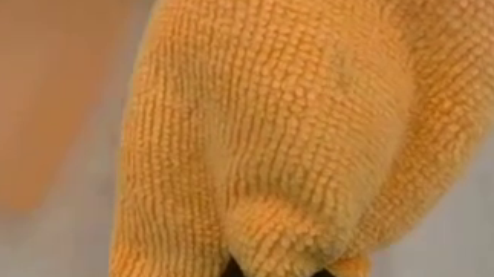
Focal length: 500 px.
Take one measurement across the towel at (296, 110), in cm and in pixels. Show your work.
True span ≈ 7.2 cm
Edge pixels: (150, 22), (440, 196)
Span in the image = √((440 − 150)² + (196 − 22)²) = 338 px
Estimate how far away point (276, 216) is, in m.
0.091
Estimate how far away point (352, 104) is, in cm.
9.2
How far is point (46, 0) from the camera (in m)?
0.365
